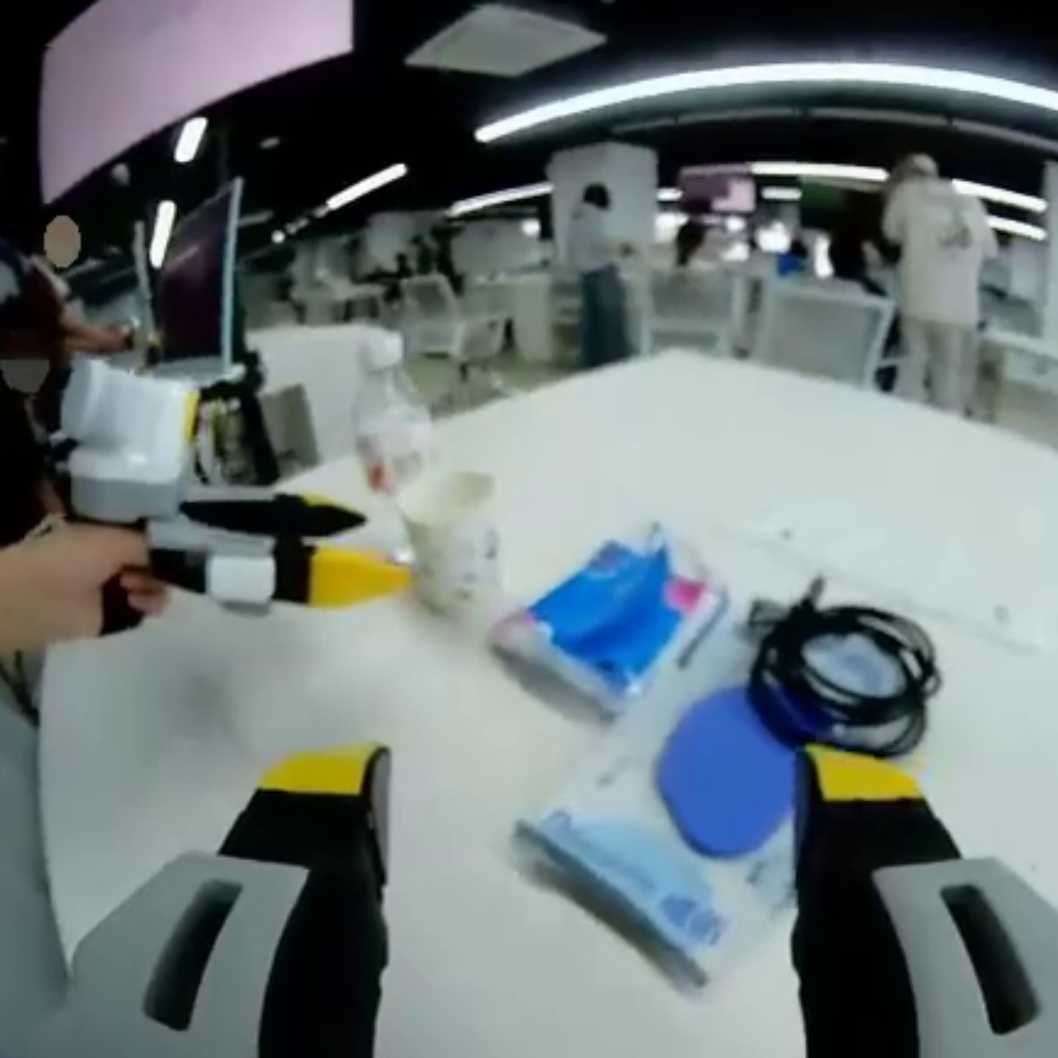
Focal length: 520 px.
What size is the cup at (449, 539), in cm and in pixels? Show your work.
Real size ≈ 9.7 cm
Endpoints: (444, 472), (456, 613)
Size in the image = √((456 − 444)² + (613 − 472)²) = 142 px
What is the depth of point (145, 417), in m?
0.167
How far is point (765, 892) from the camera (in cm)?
16.4
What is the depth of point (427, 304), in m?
2.891
